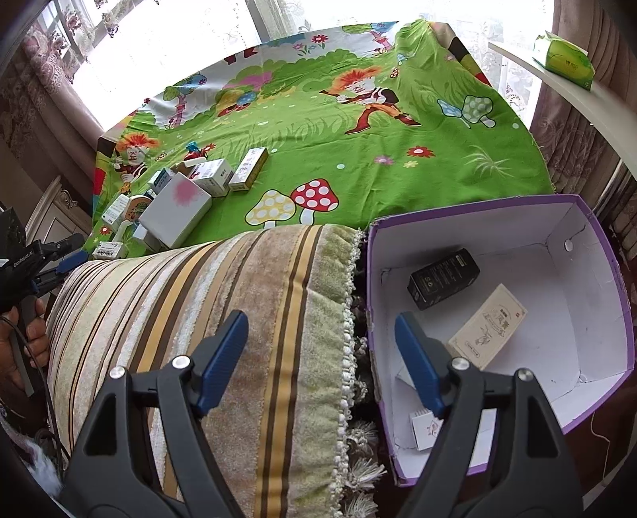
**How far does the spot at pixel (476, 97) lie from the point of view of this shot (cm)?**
Looks like 26.1cm.

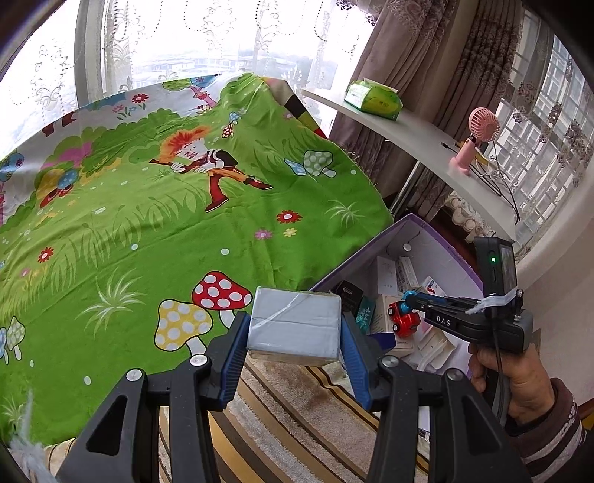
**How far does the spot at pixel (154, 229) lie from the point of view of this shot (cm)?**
Looks like 26.4cm.

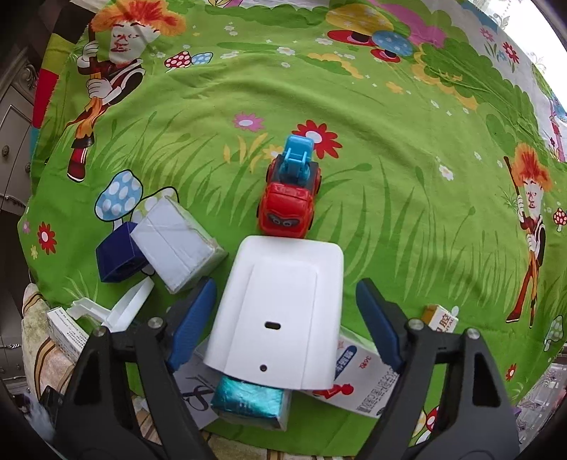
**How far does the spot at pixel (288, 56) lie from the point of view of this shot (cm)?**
Looks like 18.4cm.

